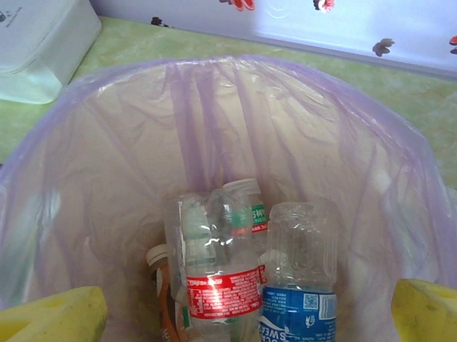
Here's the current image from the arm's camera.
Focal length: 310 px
With respect to the gripper, is the pink liner located at (107, 185) located on the left or on the right?
Answer: Left, no doubt.
